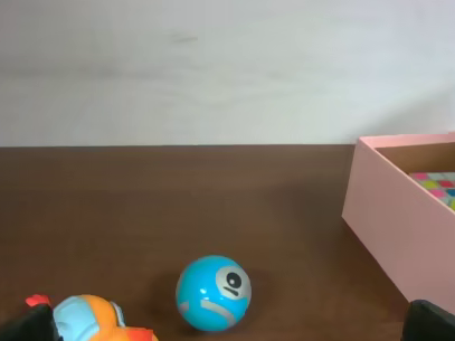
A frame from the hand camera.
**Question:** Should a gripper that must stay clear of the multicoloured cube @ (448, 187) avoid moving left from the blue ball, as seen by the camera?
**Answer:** No.

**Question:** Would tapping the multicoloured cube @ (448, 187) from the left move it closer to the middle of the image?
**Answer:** No.

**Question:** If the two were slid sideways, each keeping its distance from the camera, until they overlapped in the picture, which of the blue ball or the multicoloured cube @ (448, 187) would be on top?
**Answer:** The blue ball.

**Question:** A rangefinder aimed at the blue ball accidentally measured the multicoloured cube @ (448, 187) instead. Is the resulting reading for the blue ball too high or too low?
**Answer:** Too high.

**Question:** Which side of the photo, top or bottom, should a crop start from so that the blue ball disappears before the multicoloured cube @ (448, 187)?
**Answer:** Bottom.

